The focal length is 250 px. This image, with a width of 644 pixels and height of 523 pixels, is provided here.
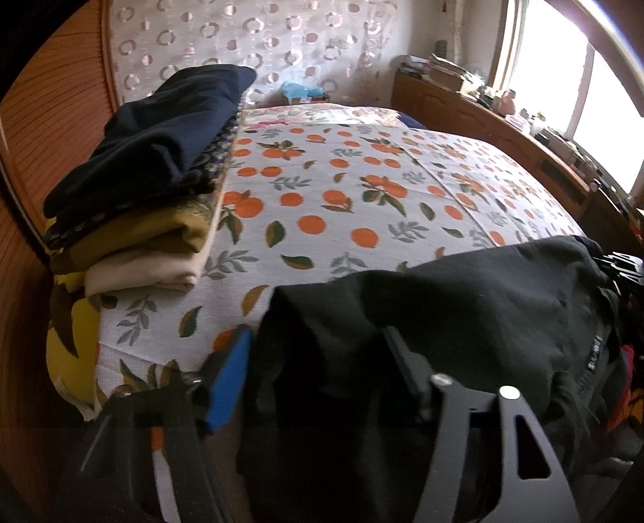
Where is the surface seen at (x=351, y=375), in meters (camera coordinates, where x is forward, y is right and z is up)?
(0.096, 0.015, -0.044)

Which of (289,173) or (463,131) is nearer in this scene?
(289,173)

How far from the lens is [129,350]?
0.10 m

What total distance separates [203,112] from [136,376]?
0.17 meters

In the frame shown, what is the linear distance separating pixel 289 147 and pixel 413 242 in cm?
17.6

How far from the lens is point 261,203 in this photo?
0.611ft

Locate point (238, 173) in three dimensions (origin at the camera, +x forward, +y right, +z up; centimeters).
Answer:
(21.5, -7.3, 9.1)

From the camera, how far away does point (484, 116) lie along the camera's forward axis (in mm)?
1076

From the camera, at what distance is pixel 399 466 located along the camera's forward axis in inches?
2.86

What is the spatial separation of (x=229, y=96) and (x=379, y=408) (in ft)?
0.83

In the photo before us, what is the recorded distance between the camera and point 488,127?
42.81 inches

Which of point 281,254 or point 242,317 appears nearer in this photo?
point 242,317

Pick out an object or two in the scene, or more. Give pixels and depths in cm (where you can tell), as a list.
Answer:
- orange-patterned bedspread (354, 193): 20.1 cm
- wooden headboard (48, 121)
- black garment (443, 318): 11.4 cm

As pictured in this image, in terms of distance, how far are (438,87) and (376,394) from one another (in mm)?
2047

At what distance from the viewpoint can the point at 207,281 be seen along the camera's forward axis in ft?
0.45

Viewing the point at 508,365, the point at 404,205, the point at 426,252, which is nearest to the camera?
the point at 508,365

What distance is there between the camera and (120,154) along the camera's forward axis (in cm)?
9.6

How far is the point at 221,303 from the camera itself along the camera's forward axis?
129 millimetres
